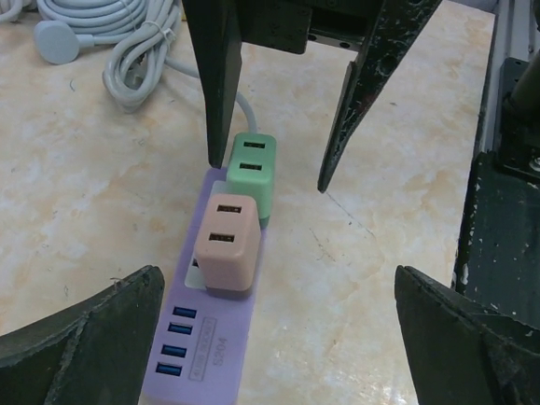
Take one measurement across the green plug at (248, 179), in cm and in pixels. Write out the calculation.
Real size ≈ 2.6 cm
Opposite edges: (226, 178), (274, 181)
Size in the image = √((274 − 226)² + (181 − 178)²) = 48 px
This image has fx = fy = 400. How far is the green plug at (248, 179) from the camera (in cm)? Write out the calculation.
Depth = focal length × real size / size in the image = 400 × 2.6 / 48 = 21.7 cm
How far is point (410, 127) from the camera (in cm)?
38.6
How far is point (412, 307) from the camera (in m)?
0.128
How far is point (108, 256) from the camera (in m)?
0.268
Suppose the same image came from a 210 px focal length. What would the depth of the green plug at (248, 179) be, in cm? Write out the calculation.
Depth = focal length × real size / size in the image = 210 × 2.6 / 48 = 11.4 cm
